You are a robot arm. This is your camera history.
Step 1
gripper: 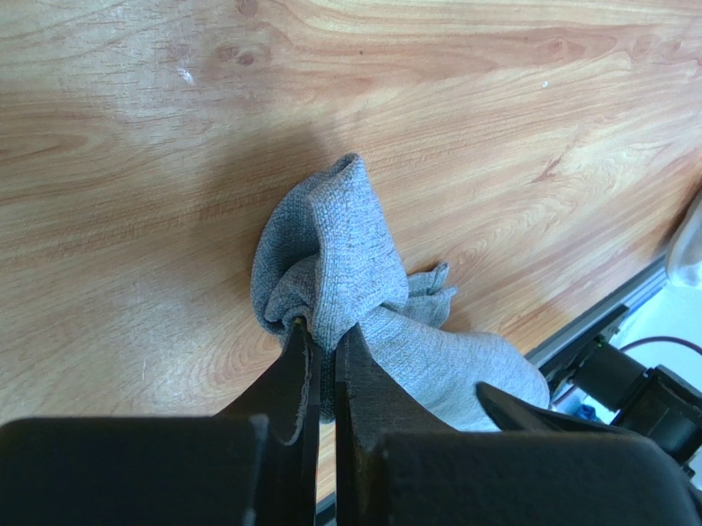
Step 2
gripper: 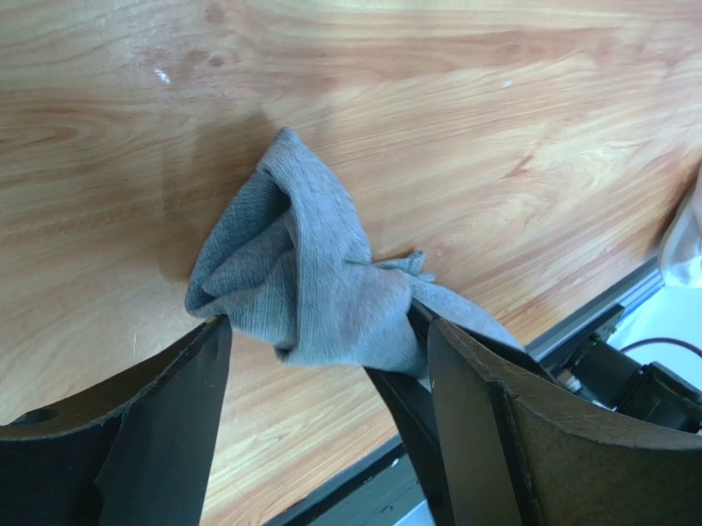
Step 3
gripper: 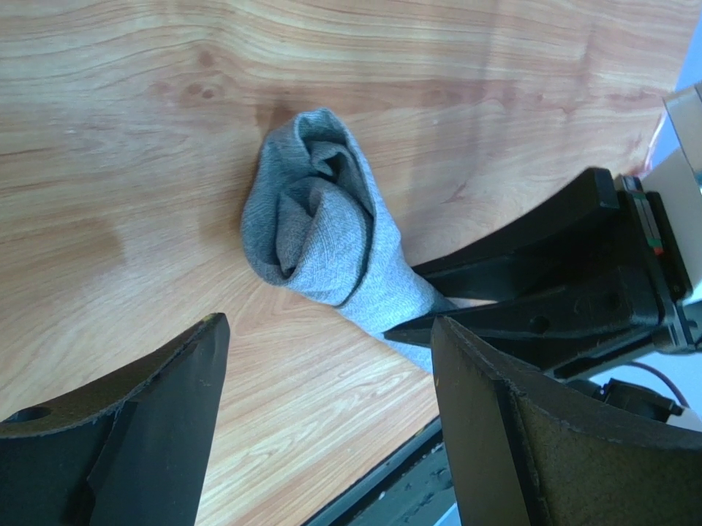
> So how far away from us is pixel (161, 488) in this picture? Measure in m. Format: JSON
{"value_m": 0.089}
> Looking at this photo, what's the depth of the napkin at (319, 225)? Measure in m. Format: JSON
{"value_m": 0.185}
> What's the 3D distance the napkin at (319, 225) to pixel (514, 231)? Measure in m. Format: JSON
{"value_m": 0.104}
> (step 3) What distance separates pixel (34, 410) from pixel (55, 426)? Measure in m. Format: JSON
{"value_m": 0.015}
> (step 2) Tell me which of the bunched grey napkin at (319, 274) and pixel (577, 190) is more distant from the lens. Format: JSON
{"value": "pixel (577, 190)"}
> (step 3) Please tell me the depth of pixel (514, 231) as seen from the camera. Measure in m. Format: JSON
{"value_m": 0.234}
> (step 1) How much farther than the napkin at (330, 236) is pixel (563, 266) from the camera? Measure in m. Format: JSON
{"value_m": 0.238}
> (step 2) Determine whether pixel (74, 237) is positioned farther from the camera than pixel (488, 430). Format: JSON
{"value": true}
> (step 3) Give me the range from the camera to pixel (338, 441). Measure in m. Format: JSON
{"value_m": 0.308}
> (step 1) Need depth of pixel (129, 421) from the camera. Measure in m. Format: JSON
{"value_m": 0.032}
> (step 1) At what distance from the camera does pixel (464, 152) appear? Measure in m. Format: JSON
{"value_m": 0.191}
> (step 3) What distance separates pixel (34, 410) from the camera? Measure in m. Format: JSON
{"value_m": 0.074}
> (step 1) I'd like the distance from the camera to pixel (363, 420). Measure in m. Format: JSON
{"value_m": 0.072}
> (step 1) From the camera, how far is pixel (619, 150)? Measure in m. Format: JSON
{"value_m": 0.305}
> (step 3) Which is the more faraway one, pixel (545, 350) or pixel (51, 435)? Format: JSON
{"value": "pixel (545, 350)"}
